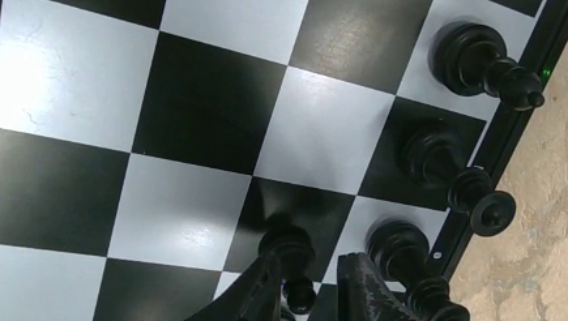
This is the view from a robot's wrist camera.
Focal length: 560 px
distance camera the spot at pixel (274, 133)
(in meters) It's 0.149 meters away.
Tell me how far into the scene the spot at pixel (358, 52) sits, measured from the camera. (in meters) 0.144 meters or so.
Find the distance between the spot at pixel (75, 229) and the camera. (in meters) 0.150 meters, roughly.
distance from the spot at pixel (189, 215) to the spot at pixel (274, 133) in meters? Best guess: 0.032 meters.
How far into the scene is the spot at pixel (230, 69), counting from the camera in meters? I'd estimate 0.140 meters.
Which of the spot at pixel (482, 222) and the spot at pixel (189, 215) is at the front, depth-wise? The spot at pixel (482, 222) sits closer.
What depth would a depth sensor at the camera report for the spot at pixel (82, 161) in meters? I'd say 0.143 meters.
